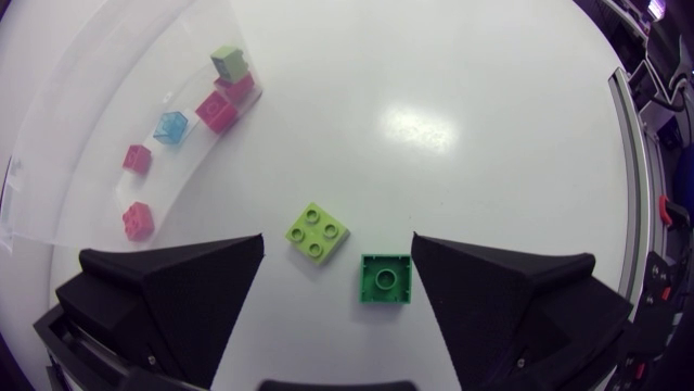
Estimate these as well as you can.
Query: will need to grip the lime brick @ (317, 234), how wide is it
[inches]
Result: 1.3 inches
